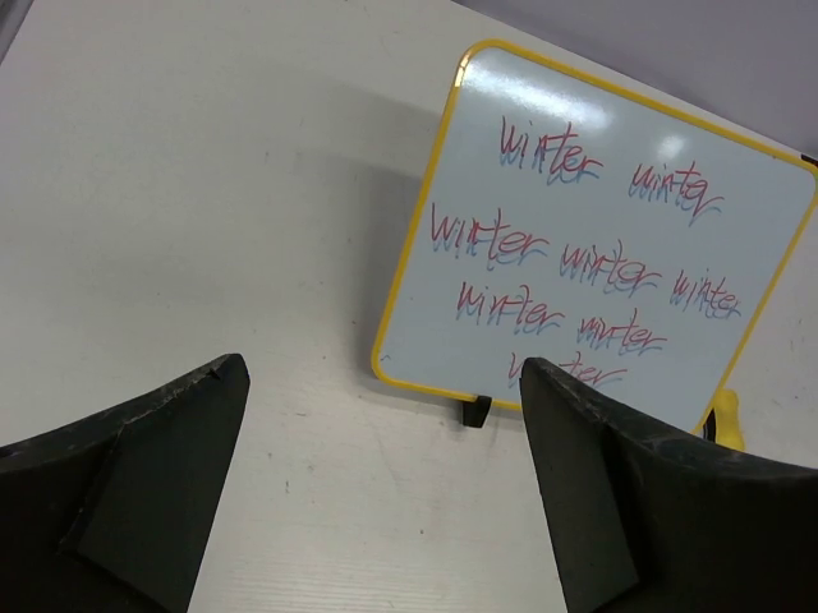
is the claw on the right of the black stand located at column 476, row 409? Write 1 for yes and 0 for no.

0

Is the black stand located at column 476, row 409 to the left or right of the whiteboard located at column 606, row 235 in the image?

Left.

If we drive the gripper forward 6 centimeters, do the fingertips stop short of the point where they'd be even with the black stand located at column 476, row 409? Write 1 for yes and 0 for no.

1

